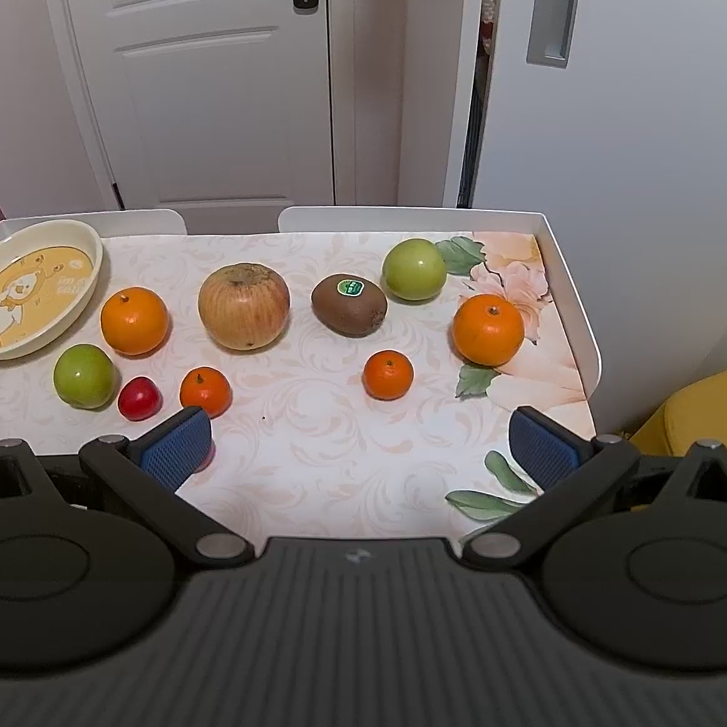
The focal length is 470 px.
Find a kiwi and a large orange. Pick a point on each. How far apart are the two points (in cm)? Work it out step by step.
Kiwi: at (348, 303), depth ≈ 37.6 cm
Large orange: at (487, 329), depth ≈ 35.0 cm
Offset across the image ≈ 10.9 cm
Depth offset = 37.6 - 35.0 = 2.6 cm
Total distance = √(offset across the image² + depth offset²) = √(10.9² + 2.6²) = 11.2 cm
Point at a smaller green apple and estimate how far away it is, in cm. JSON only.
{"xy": [84, 371], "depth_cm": 31.7}
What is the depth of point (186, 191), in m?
1.468
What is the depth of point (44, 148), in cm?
110.0
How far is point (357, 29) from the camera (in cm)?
108.1
